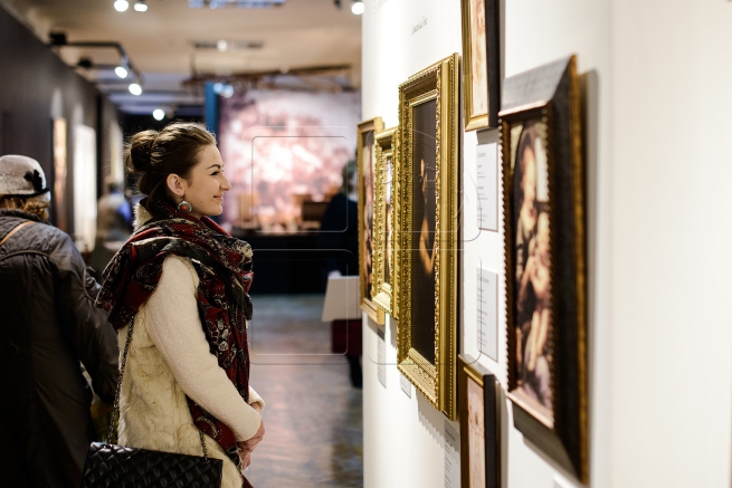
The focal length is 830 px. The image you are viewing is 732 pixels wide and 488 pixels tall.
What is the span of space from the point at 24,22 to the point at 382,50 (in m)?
5.38

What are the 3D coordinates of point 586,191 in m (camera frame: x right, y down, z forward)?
(0.35, -0.08, 1.30)

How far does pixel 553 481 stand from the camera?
4.85 ft

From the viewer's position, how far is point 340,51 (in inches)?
315

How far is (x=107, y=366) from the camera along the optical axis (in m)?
3.43

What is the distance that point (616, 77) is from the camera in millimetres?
1225

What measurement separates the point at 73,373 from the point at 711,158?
2926 mm

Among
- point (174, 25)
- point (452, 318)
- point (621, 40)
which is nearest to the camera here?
point (621, 40)

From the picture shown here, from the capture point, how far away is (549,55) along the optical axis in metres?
1.47

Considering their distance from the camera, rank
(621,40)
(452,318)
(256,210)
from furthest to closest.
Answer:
(256,210), (452,318), (621,40)

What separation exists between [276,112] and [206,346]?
1332 mm

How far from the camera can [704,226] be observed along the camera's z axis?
4.29ft

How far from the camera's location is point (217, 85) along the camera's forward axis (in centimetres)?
449

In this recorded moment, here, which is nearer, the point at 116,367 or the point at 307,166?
the point at 307,166

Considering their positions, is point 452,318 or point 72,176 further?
point 72,176

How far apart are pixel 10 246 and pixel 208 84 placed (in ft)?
4.88

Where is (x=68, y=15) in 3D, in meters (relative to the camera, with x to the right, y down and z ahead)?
(-2.85, -2.19, 7.92)

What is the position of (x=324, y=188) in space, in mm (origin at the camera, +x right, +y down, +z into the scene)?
(-151, -204, 3019)

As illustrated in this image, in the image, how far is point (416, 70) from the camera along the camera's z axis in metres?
2.59

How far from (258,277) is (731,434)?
1732 millimetres

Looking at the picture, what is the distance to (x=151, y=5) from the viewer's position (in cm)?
782

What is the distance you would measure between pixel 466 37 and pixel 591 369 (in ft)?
3.06

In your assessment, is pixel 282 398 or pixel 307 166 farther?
pixel 282 398
